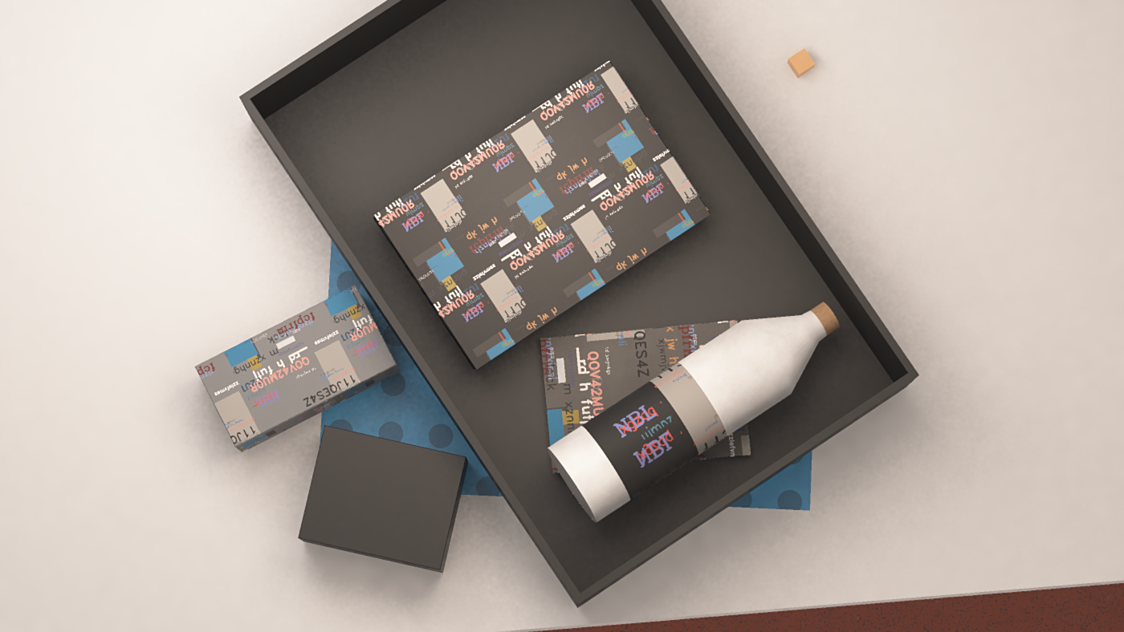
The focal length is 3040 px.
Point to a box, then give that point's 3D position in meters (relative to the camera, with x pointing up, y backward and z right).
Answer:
(541, 215), at (0.100, -3.033, -0.020)

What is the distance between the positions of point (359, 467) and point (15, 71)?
553mm

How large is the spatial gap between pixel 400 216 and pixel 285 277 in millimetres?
153

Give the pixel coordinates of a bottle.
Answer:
[687,409]

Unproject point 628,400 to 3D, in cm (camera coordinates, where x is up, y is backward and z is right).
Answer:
(-8.3, -299.6, 6.5)

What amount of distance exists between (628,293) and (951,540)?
0.410 m

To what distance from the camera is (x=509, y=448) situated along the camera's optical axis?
307.1 centimetres

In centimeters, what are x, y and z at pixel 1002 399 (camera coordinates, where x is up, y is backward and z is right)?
(-8.4, -308.0, 44.6)

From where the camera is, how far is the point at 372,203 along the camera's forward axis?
10.180ft

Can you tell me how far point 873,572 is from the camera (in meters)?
3.058

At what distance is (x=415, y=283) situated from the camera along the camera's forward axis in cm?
309.2

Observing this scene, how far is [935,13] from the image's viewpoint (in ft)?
10.269

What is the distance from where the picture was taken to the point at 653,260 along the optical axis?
10.154ft

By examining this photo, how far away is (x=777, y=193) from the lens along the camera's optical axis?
3025mm

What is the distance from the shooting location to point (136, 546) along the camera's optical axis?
10.045ft

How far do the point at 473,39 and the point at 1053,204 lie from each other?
24.29 inches
